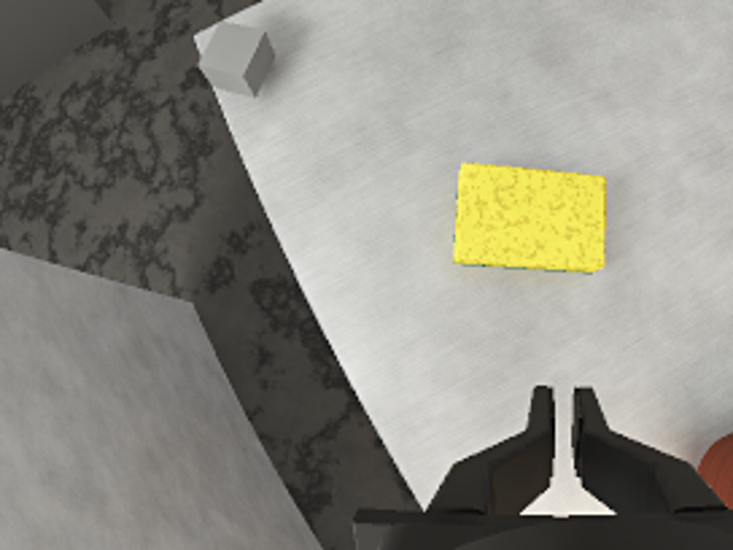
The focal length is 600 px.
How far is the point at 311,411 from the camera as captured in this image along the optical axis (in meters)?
1.256

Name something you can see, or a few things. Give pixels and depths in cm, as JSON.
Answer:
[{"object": "sponge", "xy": [529, 219], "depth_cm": 40.9}]

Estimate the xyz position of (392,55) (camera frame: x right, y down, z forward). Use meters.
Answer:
(0.015, -0.177, 0.467)

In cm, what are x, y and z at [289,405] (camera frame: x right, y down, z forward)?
(-17.0, 27.4, 126.1)

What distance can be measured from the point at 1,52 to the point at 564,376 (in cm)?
152.7

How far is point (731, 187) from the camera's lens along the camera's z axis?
1.404ft

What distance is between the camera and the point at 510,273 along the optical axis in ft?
1.424

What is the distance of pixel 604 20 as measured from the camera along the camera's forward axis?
45.8cm

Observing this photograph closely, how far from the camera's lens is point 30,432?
21.44 inches

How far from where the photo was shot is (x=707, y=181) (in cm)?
43.0

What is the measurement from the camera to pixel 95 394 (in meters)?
0.716

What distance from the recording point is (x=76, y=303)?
0.785 meters
